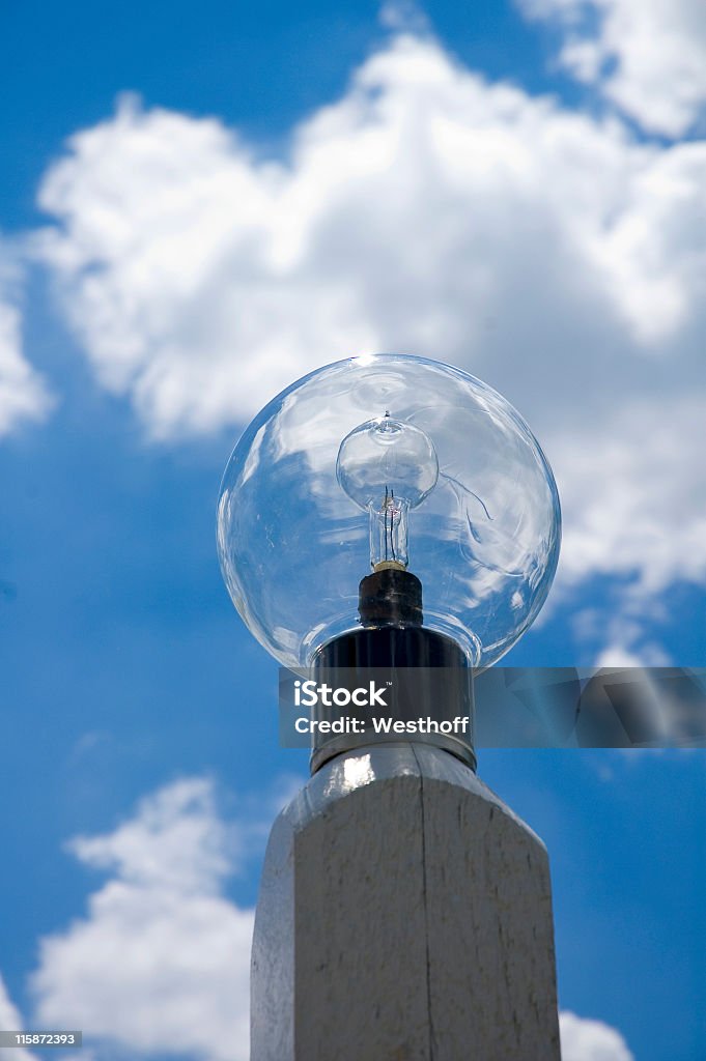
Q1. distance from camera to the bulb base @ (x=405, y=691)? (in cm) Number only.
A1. 105.3

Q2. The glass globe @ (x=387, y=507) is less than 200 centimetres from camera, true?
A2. yes

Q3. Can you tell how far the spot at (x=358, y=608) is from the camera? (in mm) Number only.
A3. 1125

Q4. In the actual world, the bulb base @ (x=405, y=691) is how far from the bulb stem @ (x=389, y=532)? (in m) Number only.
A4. 0.123

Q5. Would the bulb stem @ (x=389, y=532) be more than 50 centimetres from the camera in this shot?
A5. yes

